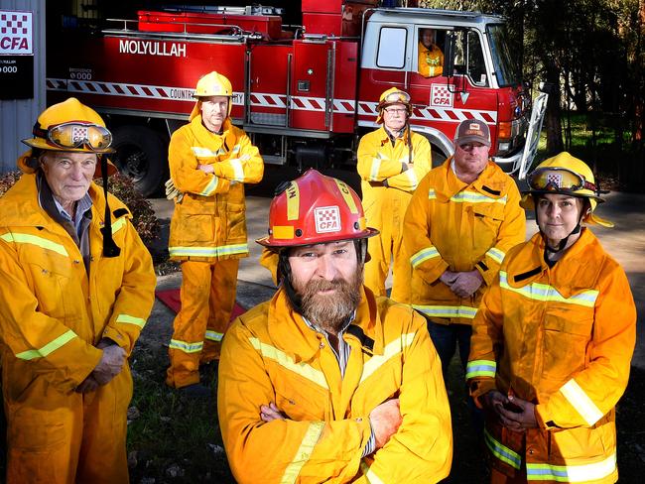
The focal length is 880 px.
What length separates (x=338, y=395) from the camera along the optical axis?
2.68m

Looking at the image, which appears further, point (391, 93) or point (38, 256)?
point (391, 93)

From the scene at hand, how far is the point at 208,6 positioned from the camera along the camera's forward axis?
13.6 metres

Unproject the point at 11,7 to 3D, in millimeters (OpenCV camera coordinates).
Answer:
(-2914, -2198, 8250)

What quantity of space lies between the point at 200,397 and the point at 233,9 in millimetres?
8191

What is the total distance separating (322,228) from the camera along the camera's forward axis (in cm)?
269

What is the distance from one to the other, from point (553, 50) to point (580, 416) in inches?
514

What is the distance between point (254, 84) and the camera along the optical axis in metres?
11.7

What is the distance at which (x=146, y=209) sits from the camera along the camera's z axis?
8.66m

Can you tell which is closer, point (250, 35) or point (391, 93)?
point (391, 93)

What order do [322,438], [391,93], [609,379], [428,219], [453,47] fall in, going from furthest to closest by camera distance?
1. [453,47]
2. [391,93]
3. [428,219]
4. [609,379]
5. [322,438]

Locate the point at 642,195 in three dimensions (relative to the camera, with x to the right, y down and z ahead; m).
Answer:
(4.99, -0.72, 13.74)

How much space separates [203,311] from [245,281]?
2755 millimetres

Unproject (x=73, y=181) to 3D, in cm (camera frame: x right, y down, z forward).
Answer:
(-101, -24, 358)

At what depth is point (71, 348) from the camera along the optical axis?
341 cm

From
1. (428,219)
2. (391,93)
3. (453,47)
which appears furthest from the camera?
(453,47)

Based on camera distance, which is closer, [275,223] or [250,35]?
[275,223]

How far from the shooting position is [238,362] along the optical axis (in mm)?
2697

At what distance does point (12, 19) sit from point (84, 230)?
17.7 ft

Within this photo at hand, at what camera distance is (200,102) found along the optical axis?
19.3 feet

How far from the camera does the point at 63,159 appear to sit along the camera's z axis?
11.7 ft

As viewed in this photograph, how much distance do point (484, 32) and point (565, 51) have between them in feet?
16.1

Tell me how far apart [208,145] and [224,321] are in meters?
1.21
